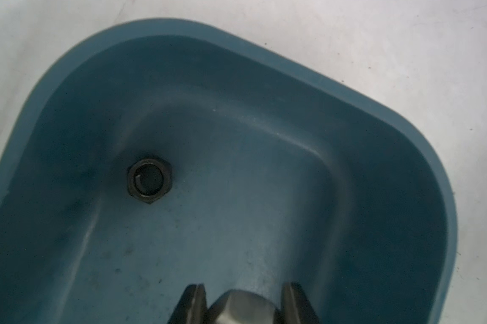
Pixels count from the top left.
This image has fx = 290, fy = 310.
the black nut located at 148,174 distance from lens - 14.6 cm
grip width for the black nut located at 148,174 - 2.1 cm
